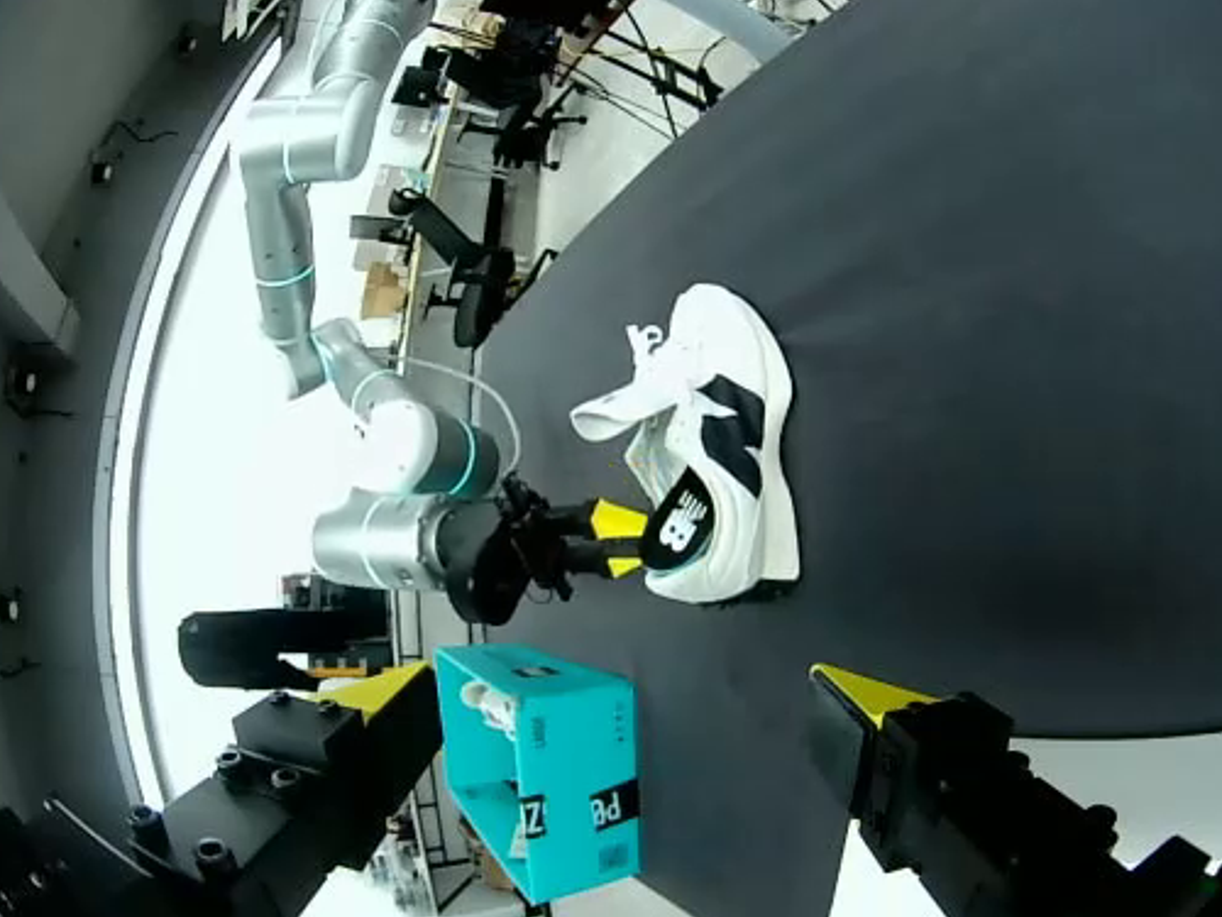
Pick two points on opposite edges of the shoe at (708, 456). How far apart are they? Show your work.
True size: about 25.0 cm
Edges: (648, 326), (767, 581)
Size in the image = sqrt((767 - 648)^2 + (581 - 326)^2) = 281 px
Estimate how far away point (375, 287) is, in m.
2.863
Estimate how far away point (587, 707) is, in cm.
55.4
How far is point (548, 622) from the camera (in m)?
0.803
